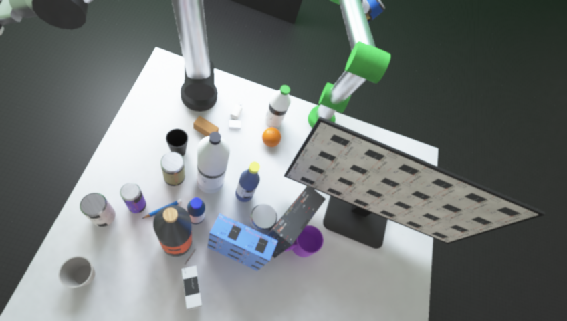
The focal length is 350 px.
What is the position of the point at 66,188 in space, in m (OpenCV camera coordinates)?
(-1.009, 0.129, 1.629)

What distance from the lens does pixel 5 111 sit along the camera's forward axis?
5.605 ft

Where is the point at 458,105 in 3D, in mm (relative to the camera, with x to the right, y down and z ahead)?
(1205, -376, 2414)

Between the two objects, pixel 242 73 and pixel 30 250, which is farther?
pixel 242 73

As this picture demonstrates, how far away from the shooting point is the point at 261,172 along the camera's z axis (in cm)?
120.2

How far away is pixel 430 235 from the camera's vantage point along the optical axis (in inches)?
45.04

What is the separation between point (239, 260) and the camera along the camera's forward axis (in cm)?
103.6

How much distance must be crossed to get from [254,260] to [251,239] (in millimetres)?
87

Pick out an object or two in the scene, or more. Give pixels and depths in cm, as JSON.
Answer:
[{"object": "mug", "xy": [307, 242], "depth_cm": 113.5}, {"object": "can", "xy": [133, 197], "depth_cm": 94.2}, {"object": "monitor", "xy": [395, 190], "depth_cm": 96.6}]

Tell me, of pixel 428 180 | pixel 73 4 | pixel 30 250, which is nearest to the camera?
pixel 73 4

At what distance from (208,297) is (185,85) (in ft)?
2.142

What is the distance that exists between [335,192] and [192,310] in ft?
1.772

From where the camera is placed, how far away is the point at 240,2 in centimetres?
232.5

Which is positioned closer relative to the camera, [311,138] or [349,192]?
[311,138]

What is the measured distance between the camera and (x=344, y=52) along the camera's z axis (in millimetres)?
2376

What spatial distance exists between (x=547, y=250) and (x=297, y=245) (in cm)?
187.6

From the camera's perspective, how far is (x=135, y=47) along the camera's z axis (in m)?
2.021

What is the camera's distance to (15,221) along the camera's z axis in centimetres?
152.8
